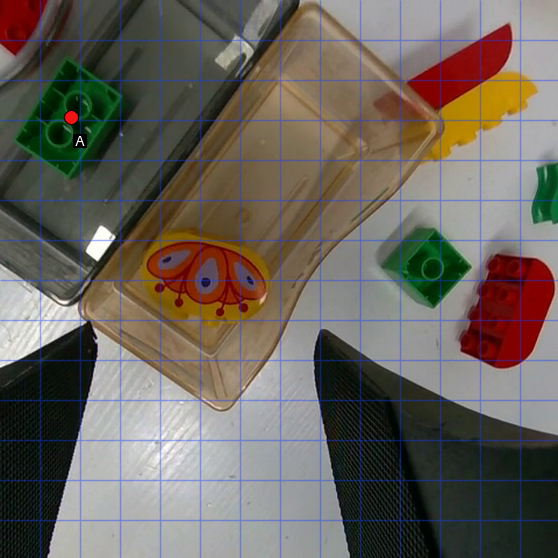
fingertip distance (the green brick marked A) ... 135 millimetres
